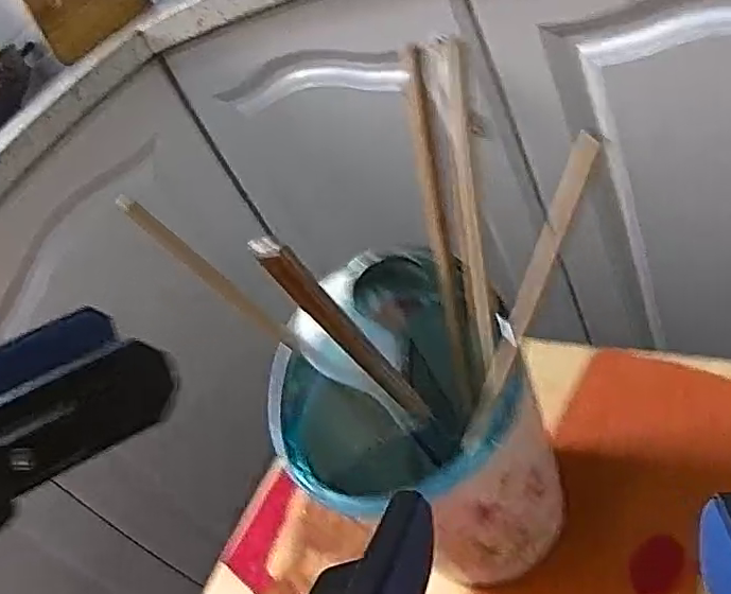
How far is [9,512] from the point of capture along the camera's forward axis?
111mm

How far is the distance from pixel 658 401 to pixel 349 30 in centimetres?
45.9

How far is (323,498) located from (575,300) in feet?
1.796

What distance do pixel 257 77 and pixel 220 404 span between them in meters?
0.452

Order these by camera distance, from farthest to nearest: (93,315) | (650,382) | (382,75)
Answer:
(382,75), (650,382), (93,315)

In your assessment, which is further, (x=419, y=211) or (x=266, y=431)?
(x=266, y=431)

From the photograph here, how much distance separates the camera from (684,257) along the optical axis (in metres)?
0.600

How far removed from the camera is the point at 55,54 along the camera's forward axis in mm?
911

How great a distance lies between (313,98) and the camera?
71.1 centimetres

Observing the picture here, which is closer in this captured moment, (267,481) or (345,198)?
(267,481)

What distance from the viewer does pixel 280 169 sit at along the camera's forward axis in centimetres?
84.0

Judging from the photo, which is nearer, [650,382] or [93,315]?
[93,315]

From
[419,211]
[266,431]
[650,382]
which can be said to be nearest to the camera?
[650,382]

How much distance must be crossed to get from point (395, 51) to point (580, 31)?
188 millimetres

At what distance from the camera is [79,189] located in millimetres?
729

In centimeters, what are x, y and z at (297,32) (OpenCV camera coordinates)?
(-8.4, -27.3, 64.7)

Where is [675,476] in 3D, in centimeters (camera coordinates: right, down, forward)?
(16.1, 9.6, 30.9)

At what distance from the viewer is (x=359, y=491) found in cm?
29.1

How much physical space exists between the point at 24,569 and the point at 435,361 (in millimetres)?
656

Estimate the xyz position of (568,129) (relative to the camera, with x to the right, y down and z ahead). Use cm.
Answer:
(17.9, -15.6, 56.6)

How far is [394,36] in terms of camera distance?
589 millimetres

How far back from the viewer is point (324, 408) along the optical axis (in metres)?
0.320

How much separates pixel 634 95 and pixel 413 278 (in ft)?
1.047
